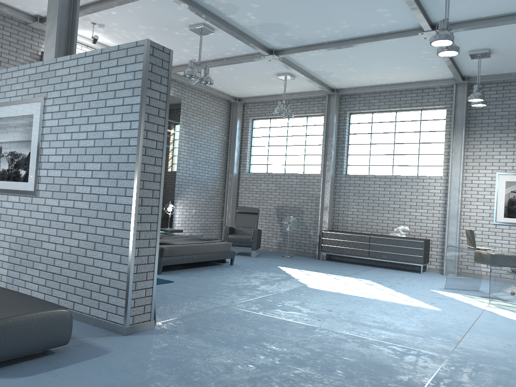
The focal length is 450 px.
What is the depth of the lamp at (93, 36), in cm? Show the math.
Edges: (94, 22), (94, 44)
Physical span ≈ 35.9 cm
Span in the image = 44 - 22 = 22 px
Distance = focal length * physical span / span in the image = 450 * 35.9 / 22 = 734.3 cm
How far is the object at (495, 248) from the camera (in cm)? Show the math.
Edges: (487, 248), (506, 251)
Physical span ≈ 26.3 cm
Span in the image = sqrt((506 - 487)^2 + (251 - 248)^2) = 19 px
Distance = focal length * physical span / span in the image = 450 * 26.3 / 19 = 622.9 cm
